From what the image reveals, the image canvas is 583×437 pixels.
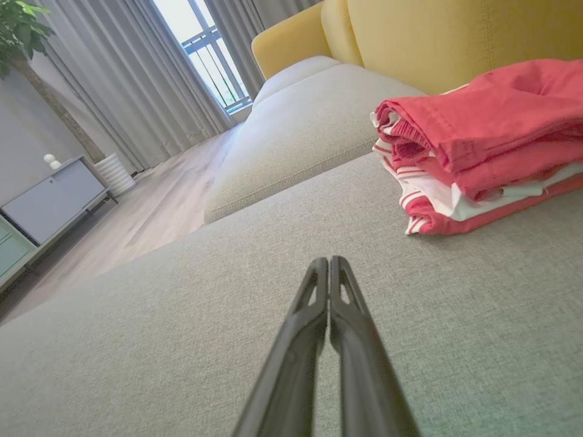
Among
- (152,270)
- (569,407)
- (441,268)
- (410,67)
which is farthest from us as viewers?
(410,67)

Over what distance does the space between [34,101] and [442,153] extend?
12.748ft

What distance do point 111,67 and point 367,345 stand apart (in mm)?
4208

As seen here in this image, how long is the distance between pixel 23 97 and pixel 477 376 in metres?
3.917

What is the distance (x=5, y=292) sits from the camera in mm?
2132

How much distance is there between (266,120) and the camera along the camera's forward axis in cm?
98.3

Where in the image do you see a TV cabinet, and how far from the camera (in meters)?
[28,218], 2.148 meters

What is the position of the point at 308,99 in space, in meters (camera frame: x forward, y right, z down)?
(0.948, 0.054, -0.364)

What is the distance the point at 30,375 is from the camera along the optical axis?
1.030ft

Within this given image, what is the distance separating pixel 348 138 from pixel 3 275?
2289 mm

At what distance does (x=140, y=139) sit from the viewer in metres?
3.779

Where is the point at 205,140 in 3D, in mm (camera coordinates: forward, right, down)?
(3767, -1008, -921)

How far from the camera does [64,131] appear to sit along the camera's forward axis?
3.195 m

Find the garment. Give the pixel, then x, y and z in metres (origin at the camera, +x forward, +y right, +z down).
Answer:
(520,134), at (0.164, 0.134, -0.050)

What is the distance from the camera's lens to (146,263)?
0.423 meters

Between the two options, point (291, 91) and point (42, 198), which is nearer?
point (291, 91)

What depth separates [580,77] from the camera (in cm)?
19.4

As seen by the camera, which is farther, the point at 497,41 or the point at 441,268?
the point at 497,41

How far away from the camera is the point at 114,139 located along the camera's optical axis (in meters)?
3.733
